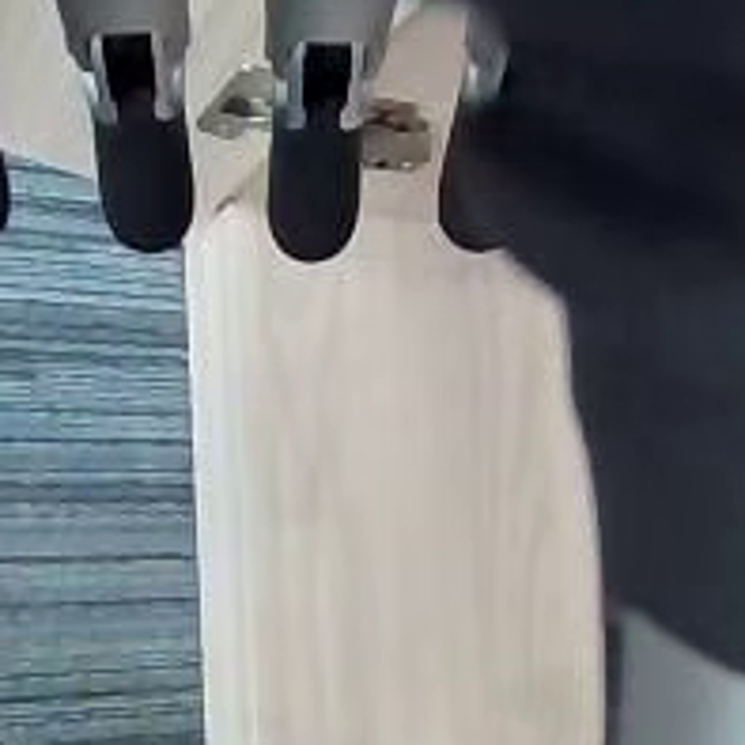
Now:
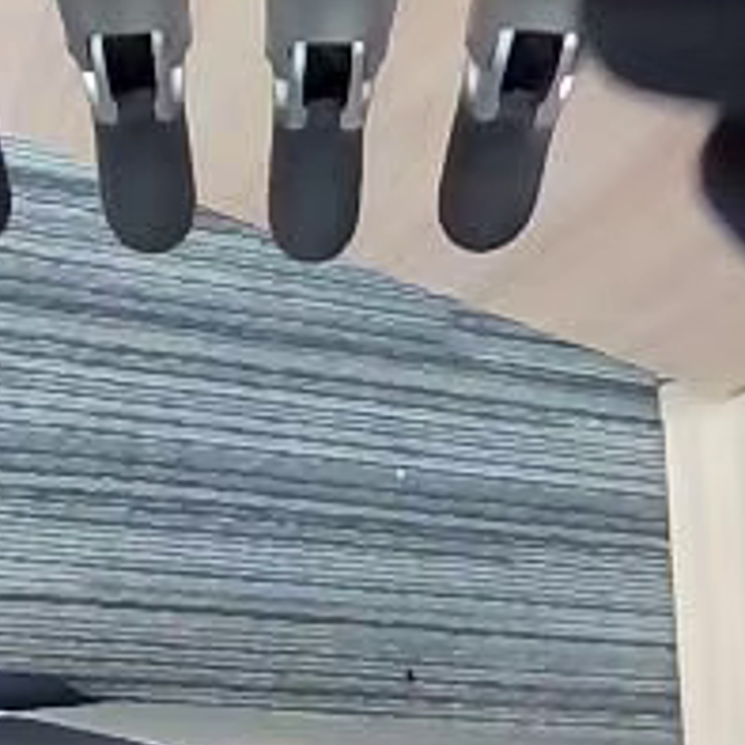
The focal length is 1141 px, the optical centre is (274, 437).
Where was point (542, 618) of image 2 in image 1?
[64, 424]
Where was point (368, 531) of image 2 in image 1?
out of view
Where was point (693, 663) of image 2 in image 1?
[203, 455]
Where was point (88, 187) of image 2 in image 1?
out of view
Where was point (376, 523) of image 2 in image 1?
out of view
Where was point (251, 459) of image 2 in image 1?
out of view
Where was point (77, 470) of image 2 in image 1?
out of view
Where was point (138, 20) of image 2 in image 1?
on the gripper
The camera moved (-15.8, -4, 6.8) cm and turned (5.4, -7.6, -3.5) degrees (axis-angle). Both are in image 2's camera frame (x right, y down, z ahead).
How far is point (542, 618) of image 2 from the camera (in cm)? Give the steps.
Match in image 1: (64, 424)
Lens distortion: small
With the camera's turn undone = (64, 424) rotated by (-5.4, 7.6, 3.5) degrees = (215, 523)
Parallax in x = 215 - 542 = -327 px
Pixels from centre = 215 - 274 = -59 px
Depth = (focal length * move right - pixels from centre * move ahead) / parallax = (1141 * (-15.8) - (-59) * 6.8) / (-327) = (-18027.8 - (-401.2)) / (-327) = -17626.6 / (-327) = 53.9 cm
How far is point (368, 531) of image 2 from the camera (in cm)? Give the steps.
Match in image 1: out of view, so can't triangulate
Depth by eye ~ 52.5 cm
